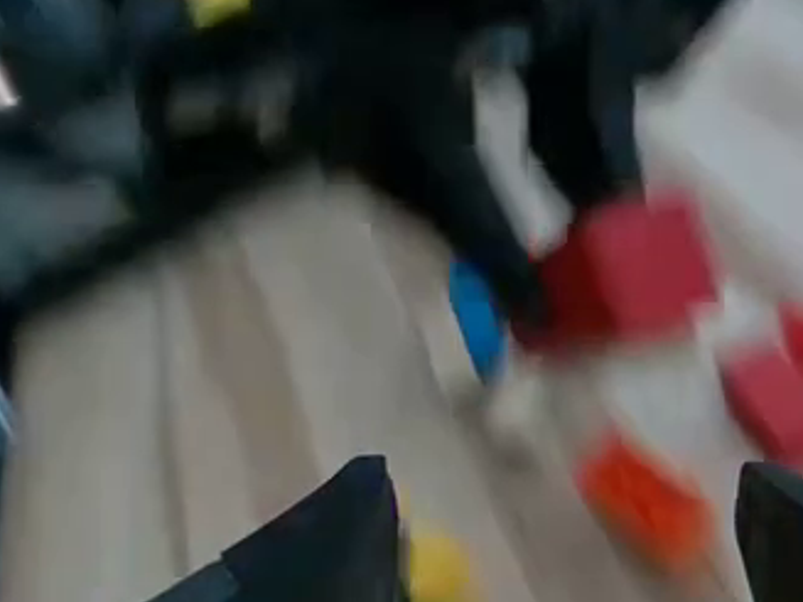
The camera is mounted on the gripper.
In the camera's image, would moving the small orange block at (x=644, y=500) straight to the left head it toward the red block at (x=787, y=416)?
no
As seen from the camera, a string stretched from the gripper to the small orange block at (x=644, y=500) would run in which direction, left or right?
right
